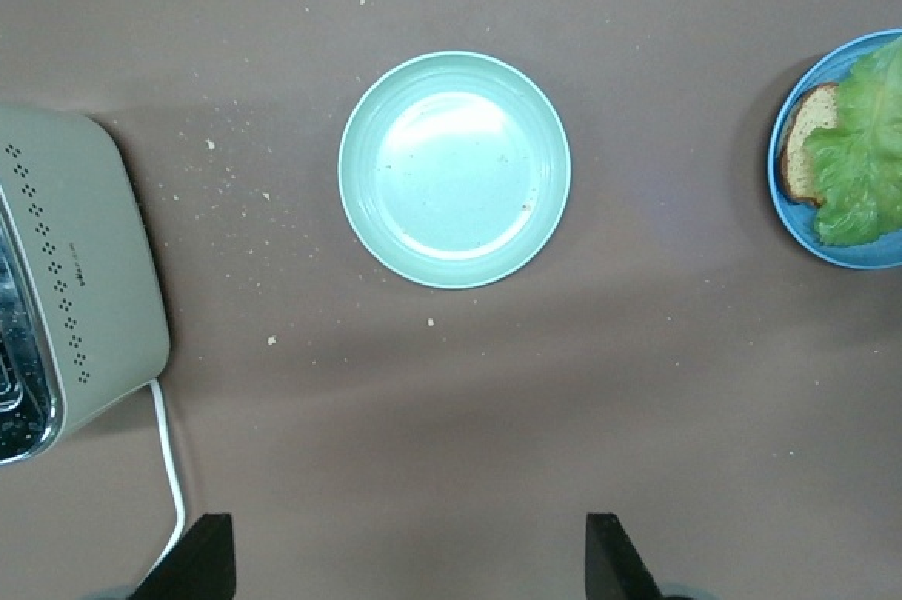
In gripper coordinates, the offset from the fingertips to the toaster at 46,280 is 257 mm to the left, 55 mm up and 233 mm forward.
